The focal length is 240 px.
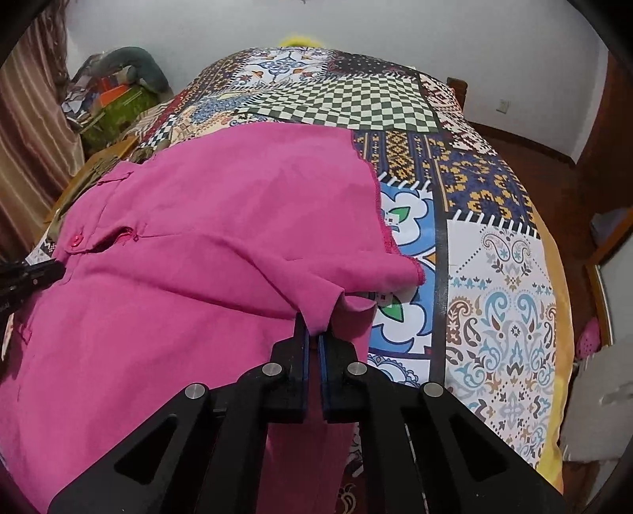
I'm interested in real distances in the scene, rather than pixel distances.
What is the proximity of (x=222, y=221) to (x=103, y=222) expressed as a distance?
0.475 feet

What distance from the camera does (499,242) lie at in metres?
0.14

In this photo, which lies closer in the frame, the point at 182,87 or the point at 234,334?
the point at 234,334

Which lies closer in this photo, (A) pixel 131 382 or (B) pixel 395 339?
(A) pixel 131 382

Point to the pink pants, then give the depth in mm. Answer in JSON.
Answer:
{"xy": [206, 237], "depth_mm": 131}

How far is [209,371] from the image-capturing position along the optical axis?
4.11 inches

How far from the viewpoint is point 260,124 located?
0.829 ft

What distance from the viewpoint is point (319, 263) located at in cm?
12.5

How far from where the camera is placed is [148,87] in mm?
1018

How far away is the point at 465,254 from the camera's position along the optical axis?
146mm

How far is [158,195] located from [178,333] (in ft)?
0.43

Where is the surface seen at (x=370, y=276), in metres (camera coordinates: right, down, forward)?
(0.031, 0.007, 0.122)

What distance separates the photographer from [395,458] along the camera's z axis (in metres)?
0.04

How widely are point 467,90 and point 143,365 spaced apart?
1.71m

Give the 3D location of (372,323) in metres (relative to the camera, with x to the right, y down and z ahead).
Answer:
(0.038, 0.037, 0.142)

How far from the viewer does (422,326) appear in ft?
0.44

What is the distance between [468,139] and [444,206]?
154 mm
